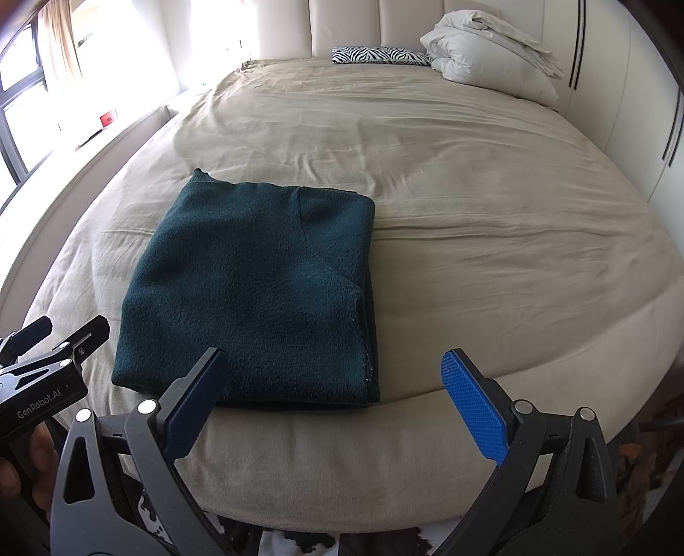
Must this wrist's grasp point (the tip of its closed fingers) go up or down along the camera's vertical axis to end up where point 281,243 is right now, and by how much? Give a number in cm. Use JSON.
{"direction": "up", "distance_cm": 7.1}

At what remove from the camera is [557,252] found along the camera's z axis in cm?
30.8

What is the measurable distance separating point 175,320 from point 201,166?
388 millimetres

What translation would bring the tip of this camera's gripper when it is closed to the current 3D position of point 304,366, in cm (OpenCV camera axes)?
(-3.1, 3.8, 7.4)

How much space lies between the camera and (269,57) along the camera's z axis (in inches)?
51.30

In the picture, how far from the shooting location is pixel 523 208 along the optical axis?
36.2 centimetres

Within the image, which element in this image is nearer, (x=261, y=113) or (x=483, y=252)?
(x=483, y=252)

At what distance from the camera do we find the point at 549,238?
323mm

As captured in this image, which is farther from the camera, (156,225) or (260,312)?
(156,225)

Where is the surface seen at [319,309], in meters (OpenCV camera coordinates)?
(-0.020, 0.032, 0.235)

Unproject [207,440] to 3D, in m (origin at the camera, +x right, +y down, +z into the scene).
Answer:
(-0.123, 0.153, 0.186)

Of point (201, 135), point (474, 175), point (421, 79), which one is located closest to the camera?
point (474, 175)

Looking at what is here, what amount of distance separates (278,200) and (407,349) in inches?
9.32

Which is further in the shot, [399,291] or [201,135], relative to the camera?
[201,135]

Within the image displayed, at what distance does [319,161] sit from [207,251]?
0.268 meters

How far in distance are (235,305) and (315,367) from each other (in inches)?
3.78

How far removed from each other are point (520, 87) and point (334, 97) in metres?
0.908

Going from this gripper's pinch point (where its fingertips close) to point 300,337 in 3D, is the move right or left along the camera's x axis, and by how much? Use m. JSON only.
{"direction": "left", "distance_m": 0.036}

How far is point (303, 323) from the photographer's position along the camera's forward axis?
9.02 inches

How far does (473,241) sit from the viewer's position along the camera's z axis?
0.317m

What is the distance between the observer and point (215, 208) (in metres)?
0.304

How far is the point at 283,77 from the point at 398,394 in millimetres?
1313

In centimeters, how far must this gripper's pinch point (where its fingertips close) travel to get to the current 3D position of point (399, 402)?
12.0

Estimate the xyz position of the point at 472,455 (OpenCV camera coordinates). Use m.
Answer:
(0.115, 0.159, 0.172)

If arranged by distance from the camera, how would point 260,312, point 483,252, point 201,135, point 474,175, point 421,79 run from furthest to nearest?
point 421,79 > point 201,135 > point 474,175 > point 483,252 > point 260,312

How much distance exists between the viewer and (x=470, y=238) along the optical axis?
32.1 cm

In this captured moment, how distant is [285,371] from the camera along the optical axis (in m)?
0.199
